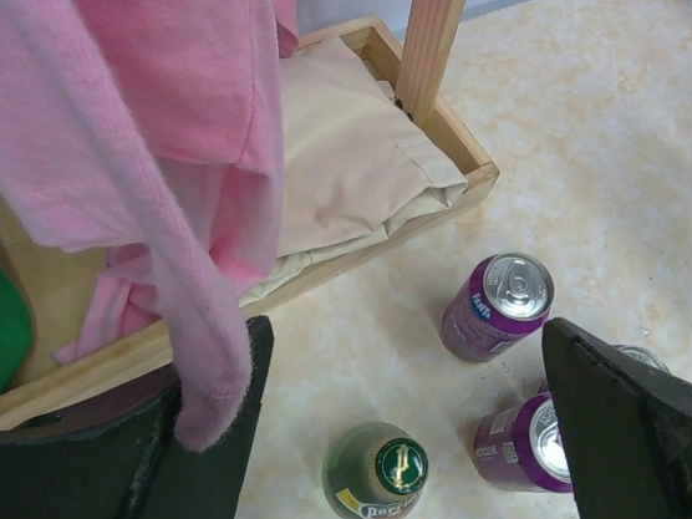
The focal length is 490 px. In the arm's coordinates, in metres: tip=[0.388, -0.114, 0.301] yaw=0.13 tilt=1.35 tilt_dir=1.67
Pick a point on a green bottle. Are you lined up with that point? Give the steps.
Green bottle: at (375, 476)
Where the gripper would land if lowered vertically: (378, 423)
Error right in the picture ≈ -0.004 m
Error up in the picture ≈ -0.035 m
Picture right, in the arm's axes = (cos(yaw), sin(yaw)) = (cos(0.13), sin(0.13)) = (0.992, 0.130)
Picture up, in the arm's axes = (-sin(yaw), cos(yaw)) = (-0.130, 0.992)
Move = error right × picture right + error up × picture up = -0.004 × (0.992, 0.130) + (-0.035) × (-0.130, 0.992) = (0.001, -0.035) m
Goal = tip + move = (0.388, -0.114) + (0.001, -0.035) = (0.389, -0.149) m
Length of the move = √(0.001² + (-0.035)²) = 0.035 m
Lined up (within 0.02 m)? 0.035 ≥ 0.02, so no
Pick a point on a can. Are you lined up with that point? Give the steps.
Can: at (504, 301)
Where the gripper would land if lowered vertically: (378, 423)
Error right in the picture ≈ 0.088 m
Error up in the picture ≈ 0.086 m
Picture right, in the arm's axes = (cos(yaw), sin(yaw)) = (cos(0.13), sin(0.13)) = (0.992, 0.130)
Picture up, in the arm's axes = (-sin(yaw), cos(yaw)) = (-0.130, 0.992)
Move = error right × picture right + error up × picture up = 0.088 × (0.992, 0.130) + 0.086 × (-0.130, 0.992) = (0.076, 0.097) m
Goal = tip + move = (0.388, -0.114) + (0.076, 0.097) = (0.464, -0.017) m
Length of the move = √(0.076² + 0.097²) = 0.123 m
Lined up (within 0.02 m)? 0.123 ≥ 0.02, so no
